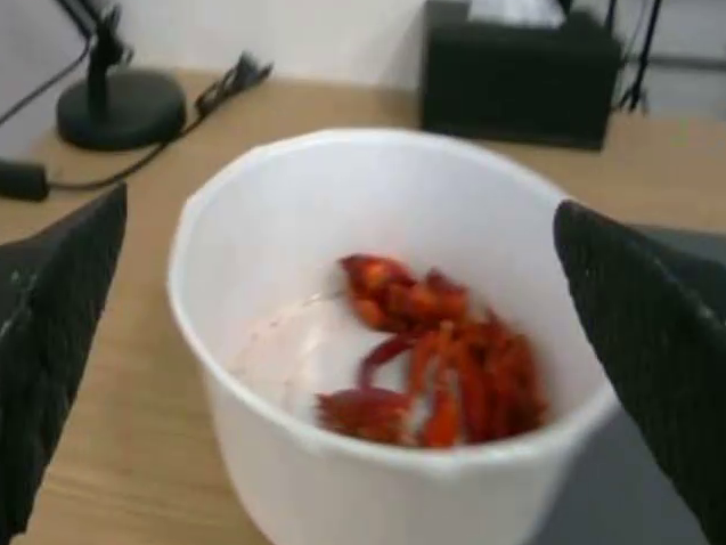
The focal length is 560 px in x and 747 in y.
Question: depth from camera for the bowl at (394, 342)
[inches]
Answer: approximately 14.2 inches

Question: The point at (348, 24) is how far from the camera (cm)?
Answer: approximately 71.4 centimeters

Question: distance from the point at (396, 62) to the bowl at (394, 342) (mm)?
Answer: approximately 443 millimeters

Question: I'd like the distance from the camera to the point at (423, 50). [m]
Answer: approximately 0.617 meters

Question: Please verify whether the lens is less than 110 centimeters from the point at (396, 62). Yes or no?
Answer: yes

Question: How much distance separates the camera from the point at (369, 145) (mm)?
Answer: approximately 380 millimeters

